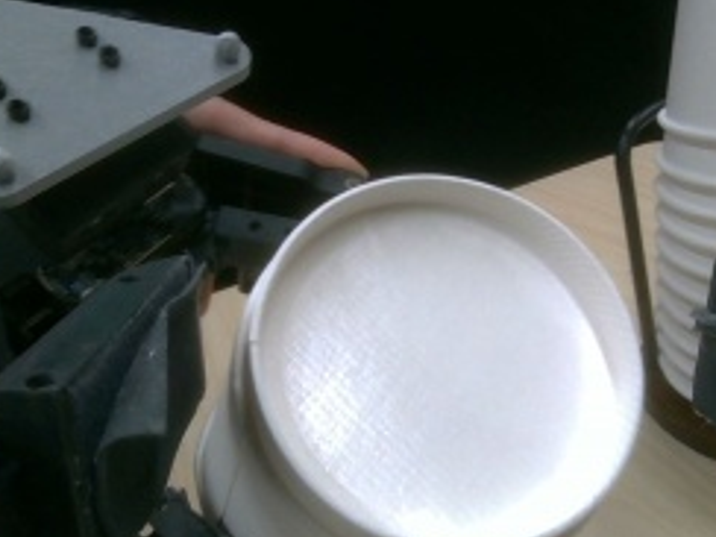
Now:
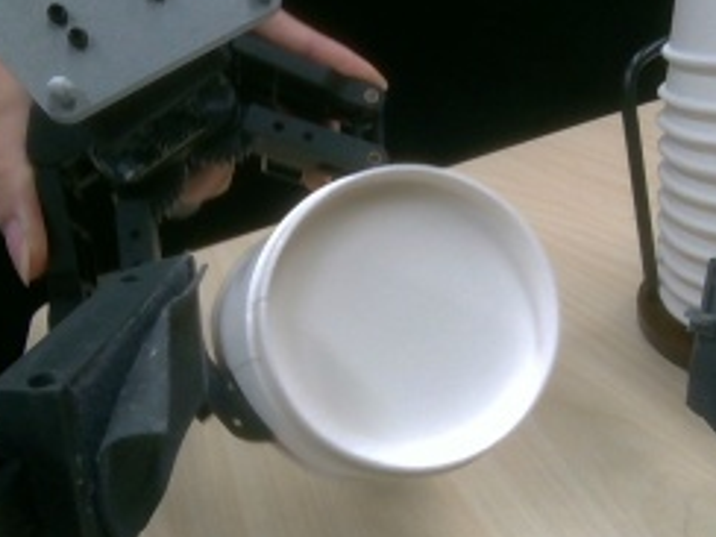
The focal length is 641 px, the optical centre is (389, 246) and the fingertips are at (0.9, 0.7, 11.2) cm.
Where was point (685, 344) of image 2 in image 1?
[695, 423]
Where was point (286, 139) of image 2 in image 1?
[265, 238]
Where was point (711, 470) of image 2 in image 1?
out of view
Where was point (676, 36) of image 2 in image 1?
[673, 104]
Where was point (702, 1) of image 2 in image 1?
[701, 72]
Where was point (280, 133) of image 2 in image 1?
[257, 232]
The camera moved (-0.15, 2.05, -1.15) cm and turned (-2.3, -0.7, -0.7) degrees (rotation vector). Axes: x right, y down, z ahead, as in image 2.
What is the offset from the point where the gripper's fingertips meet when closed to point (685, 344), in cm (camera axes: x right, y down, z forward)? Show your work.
In image 1: (695, 423)
Lens distortion: small
With the camera's turn undone = (695, 423) rotated by (2.3, 0.7, 0.7) degrees = (699, 400)
Disparity in y = 400 - 344 = 56 px
Pixels from centre = 400 - 246 = 154 px
Depth = (focal length · move down - pixels from centre · move ahead) / disparity = (641 · 2.05 - 154 · (-1.15)) / 56 = (1314.05 - (-177.1)) / 56 = 1491.15 / 56 = 26.6 cm
Right of the camera = (x - centre x) · depth / focal length = (685 - 389) · 26.6 / 641 = 12.3 cm
Down from the camera = (y - centre y) · depth / focal length = (344 - 246) · 26.6 / 641 = 4.1 cm
Offset = (right, down, depth) - fingertips = (12.3, 4.1, 26.6) - (0.9, 0.7, 11.2) = (11.4, 3.4, 15.4) cm
Between the fingers? no
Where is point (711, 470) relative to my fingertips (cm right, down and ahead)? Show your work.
In image 1: out of view, so can't triangulate
Estimated depth ≈ 23.0 cm
Right of the camera ≈ 11.7 cm
Down from the camera ≈ 8.1 cm
Offset = (right, down, depth) - fingertips = (11.7, 8.1, 23.0) - (0.9, 0.7, 11.2) = (10.8, 7.4, 11.8) cm
Between the fingers? no
